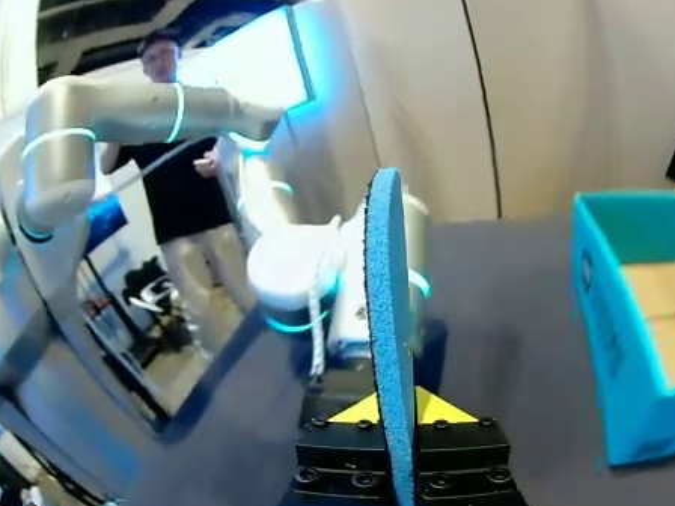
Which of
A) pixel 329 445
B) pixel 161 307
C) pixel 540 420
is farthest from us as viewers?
pixel 161 307

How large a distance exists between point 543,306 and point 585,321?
0.251 feet

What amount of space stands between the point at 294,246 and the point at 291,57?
5.583 feet

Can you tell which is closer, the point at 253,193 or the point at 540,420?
the point at 540,420

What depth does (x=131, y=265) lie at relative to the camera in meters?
2.545

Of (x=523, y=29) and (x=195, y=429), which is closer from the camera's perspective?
(x=195, y=429)

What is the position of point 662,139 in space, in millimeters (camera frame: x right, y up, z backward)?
(1462, 596, -819)

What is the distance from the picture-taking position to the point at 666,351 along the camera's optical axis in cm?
22.6

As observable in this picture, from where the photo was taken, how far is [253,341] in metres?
0.588

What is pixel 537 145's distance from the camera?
1197 millimetres

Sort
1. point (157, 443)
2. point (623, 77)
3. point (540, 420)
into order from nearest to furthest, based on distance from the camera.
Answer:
1. point (540, 420)
2. point (157, 443)
3. point (623, 77)

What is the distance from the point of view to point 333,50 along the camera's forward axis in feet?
5.386

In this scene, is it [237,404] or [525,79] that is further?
[525,79]

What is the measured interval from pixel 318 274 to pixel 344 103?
5.676ft

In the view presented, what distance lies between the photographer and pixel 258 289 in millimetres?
347

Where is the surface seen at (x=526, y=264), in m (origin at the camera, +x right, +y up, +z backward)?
(0.343, -0.018, -0.507)

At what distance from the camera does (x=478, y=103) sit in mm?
1192

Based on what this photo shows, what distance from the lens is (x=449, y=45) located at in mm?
1139

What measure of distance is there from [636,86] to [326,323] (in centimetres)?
168.5

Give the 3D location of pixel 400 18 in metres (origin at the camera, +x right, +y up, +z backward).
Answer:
(0.235, 1.170, -1.244)

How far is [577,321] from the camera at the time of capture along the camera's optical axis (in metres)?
0.351

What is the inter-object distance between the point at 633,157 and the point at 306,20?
1.991 meters

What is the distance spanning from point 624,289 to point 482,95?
49.43 inches
